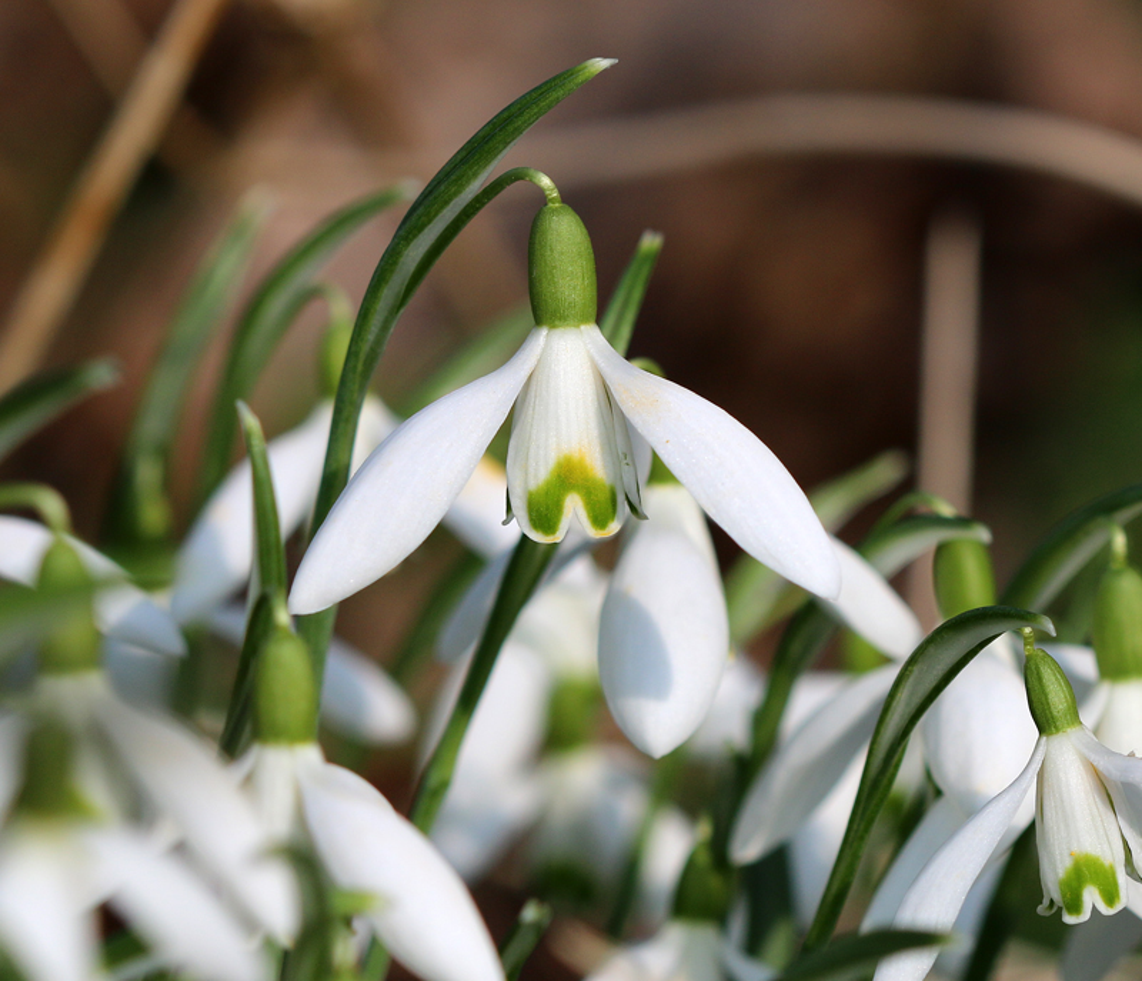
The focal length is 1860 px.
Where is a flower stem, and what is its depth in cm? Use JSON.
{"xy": [480, 673], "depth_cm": 11.7}
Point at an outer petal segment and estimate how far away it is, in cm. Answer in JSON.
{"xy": [407, 486], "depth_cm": 9.9}
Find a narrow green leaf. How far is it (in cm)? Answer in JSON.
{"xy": [411, 269], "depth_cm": 10.7}
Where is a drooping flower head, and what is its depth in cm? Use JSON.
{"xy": [564, 450], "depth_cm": 10.6}
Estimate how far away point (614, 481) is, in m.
0.107
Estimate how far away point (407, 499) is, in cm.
9.9
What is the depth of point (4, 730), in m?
0.096
